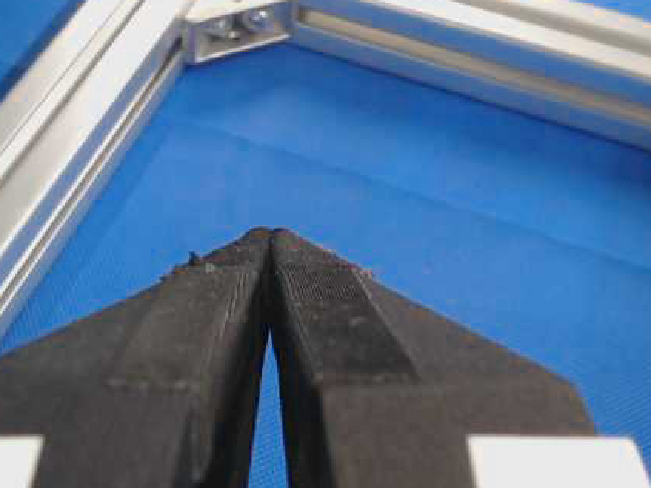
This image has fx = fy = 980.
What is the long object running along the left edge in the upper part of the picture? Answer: It is a silver metal rail with grooves along it.
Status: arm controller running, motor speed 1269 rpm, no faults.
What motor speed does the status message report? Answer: 1269 rpm
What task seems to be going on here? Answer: Unclear; the gripper isn't holding anything
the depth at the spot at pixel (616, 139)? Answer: 12.8 inches
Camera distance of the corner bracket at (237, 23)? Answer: 13.2 inches
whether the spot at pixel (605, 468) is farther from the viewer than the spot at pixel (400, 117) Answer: No
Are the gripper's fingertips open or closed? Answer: The fingertips are closed together.
